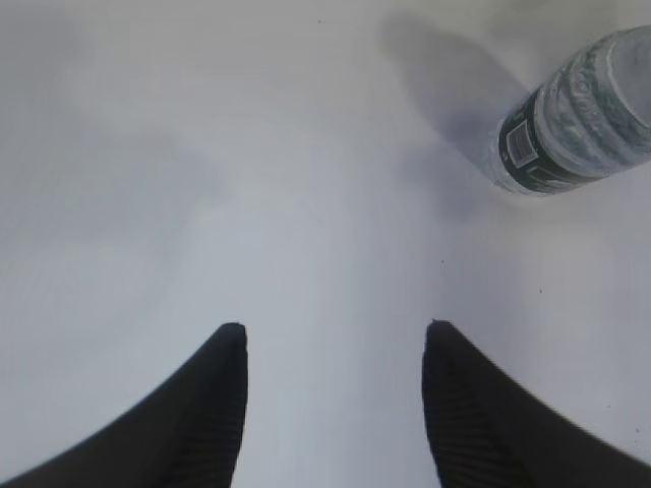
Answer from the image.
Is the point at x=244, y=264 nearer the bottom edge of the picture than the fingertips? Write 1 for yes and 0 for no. 0
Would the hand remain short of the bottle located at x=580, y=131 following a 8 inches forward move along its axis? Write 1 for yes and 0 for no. 0
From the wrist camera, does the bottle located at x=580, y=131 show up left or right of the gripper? right
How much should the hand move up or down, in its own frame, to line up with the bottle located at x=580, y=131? up: 1.3 inches
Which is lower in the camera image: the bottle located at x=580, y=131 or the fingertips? the fingertips
